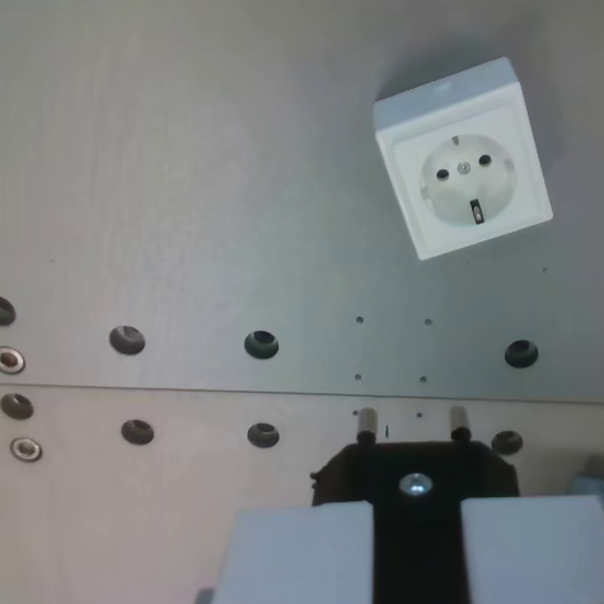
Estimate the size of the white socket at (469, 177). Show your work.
Real size ≈ 7.2 cm
Opposite edges: (438, 82), (490, 238)
Apparent size = √((490 − 438)² + (238 − 82)²) = 164 px
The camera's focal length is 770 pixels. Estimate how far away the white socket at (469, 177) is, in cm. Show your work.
Distance from the camera = focal length × real size ÷ apparent size = 770 × 7.2 ÷ 164 = 33.8 cm
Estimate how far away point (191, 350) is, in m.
0.412
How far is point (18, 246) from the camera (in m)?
0.384
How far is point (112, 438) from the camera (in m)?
0.441
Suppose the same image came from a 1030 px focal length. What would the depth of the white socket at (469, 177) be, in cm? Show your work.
Distance from the camera = focal length × real size ÷ apparent size = 1030 × 7.2 ÷ 164 = 45.2 cm
